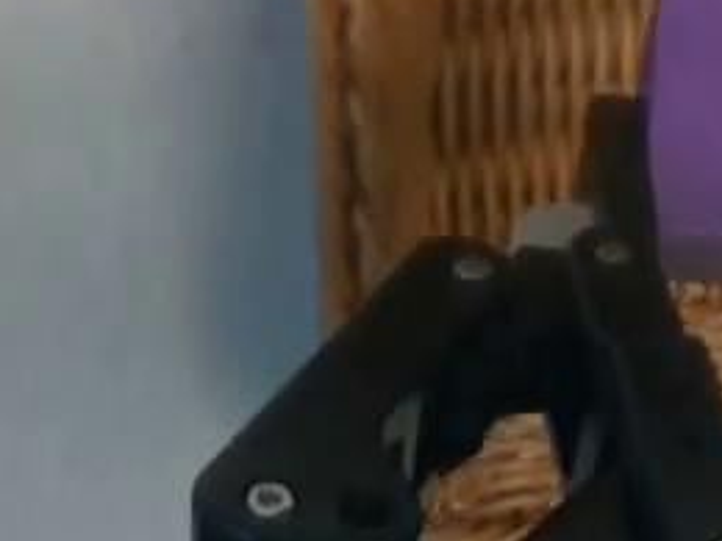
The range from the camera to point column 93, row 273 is 41 centimetres.
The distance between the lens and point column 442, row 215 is 38 centimetres.
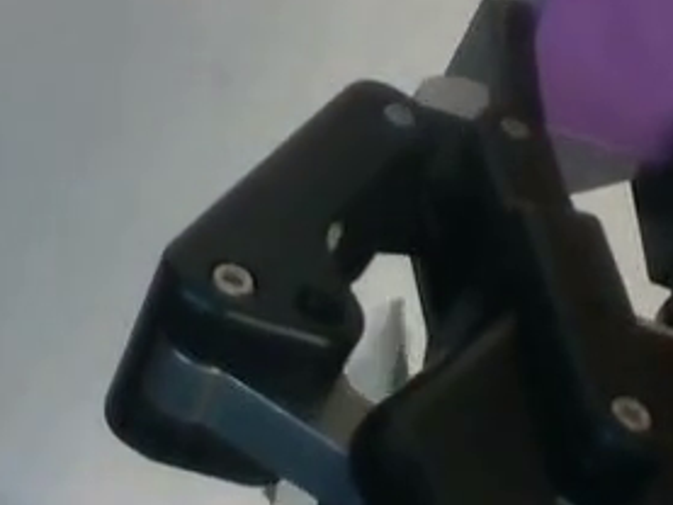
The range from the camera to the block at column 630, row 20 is 21 centimetres.
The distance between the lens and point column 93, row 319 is 50 centimetres.
